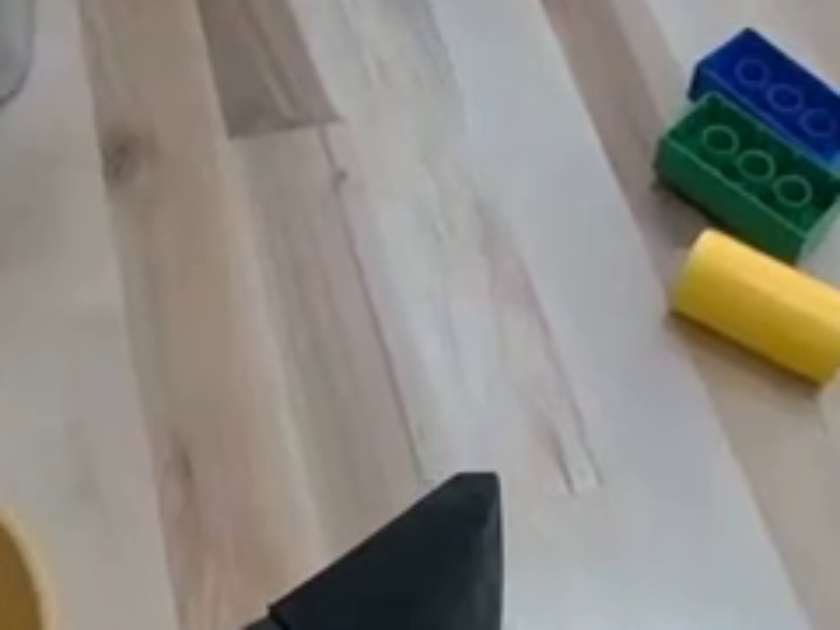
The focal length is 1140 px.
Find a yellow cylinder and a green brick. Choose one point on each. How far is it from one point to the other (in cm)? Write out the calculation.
Yellow cylinder: pixel (761, 302), depth: about 37.1 cm
Green brick: pixel (736, 169), depth: about 40.5 cm
Gap in the image plane: about 4.8 cm
Depth gap = 40.5 - 37.1 = 3.4 cm
Total distance = sqrt(gap in the image plane^2 + depth gap^2) = sqrt(4.8^2 + 3.4^2) = 5.9 cm
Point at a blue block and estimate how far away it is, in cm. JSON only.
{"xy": [743, 68], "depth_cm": 43.3}
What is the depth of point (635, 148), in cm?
42.9
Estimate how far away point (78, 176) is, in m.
0.391
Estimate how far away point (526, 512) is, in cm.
34.9
